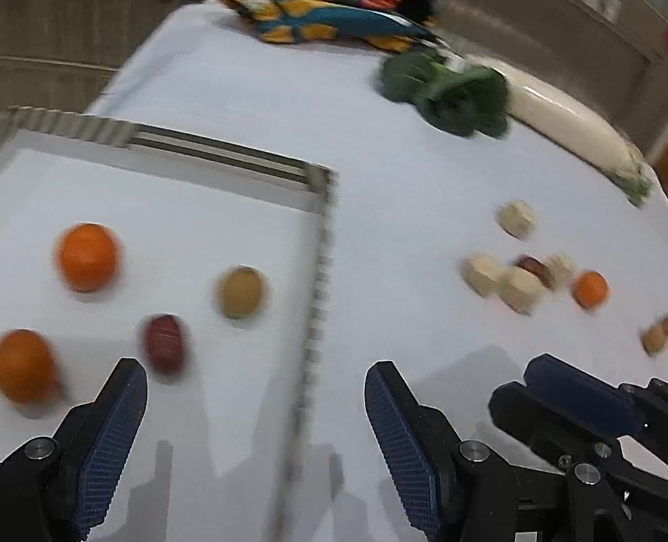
Behind pixel x=274, y=375, at a greater camera distance, sits pixel x=399, y=103, by 0.22 metres.
The depth of pixel x=228, y=398 is 0.18 metres.
Pixel x=527, y=124 lies at a distance from pixel x=219, y=326 of about 0.51 metres.
In camera coordinates, pixel x=527, y=124 has a depth of 0.51 metres.
In the comparison between pixel x=142, y=214 and pixel x=351, y=461, the closer to the camera is pixel x=351, y=461.
A straight line from pixel x=274, y=375 to pixel x=399, y=103 would be 0.33 metres long.
The straight-line distance between pixel x=142, y=214 and pixel x=228, y=398 is 0.12 metres.
